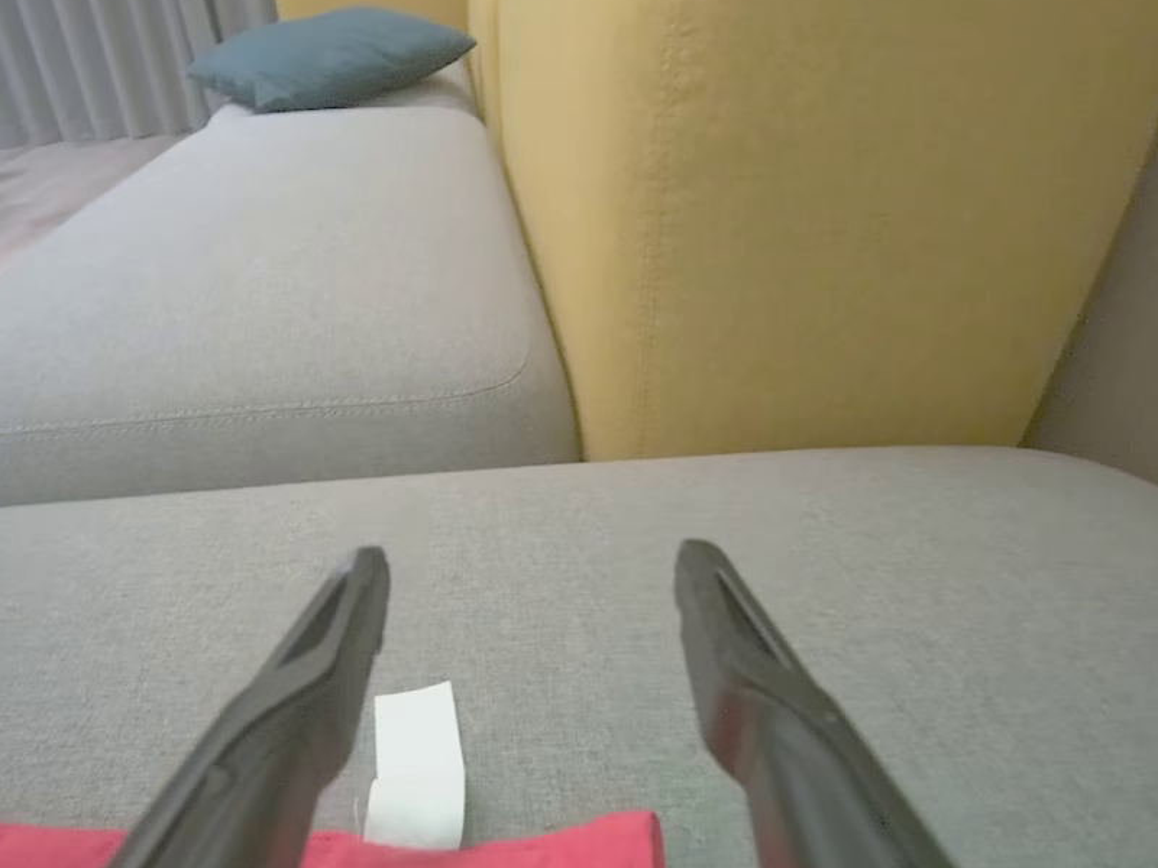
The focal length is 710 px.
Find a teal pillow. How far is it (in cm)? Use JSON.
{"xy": [324, 60], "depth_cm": 135.1}
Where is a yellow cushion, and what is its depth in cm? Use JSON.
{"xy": [833, 115], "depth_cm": 35.0}
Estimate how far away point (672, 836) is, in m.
0.196
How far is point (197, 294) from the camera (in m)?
0.574
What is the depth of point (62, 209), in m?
2.233
